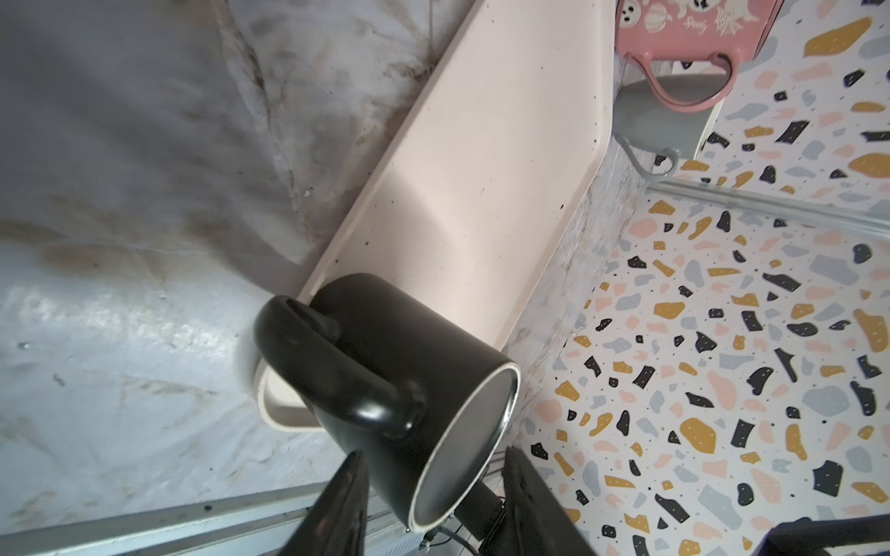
(1) Seen from the camera, would moving rightward make the gripper's sideways miss of the handle at (295, 334) worse?
Solution: yes
(2) After a left-right flip of the picture, where would the black mug at (409, 388) sit relative to the pink ceramic mug at (715, 31): left or right?
Solution: right
(3) Looking from the camera, on which side of the pink ceramic mug at (715, 31) would you fail to find the handle at (295, 334), left or right?
Solution: right
